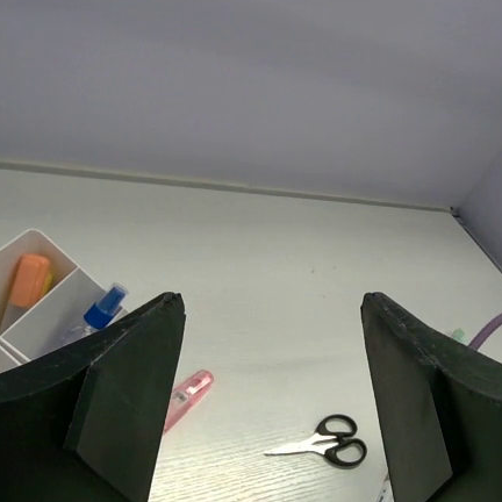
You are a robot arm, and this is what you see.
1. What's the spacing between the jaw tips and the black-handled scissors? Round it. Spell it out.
Forty centimetres.
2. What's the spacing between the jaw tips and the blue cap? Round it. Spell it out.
Thirty centimetres.
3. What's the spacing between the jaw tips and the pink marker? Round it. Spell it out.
Thirty-six centimetres.
